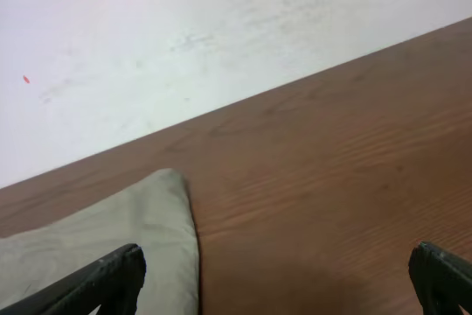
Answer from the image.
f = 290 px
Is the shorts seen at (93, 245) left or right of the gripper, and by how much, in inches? Left by 8.2 inches.
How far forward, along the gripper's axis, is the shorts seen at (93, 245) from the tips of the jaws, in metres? 0.169 metres.
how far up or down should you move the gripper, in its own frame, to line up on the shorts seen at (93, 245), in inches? Down by 6.1 inches.
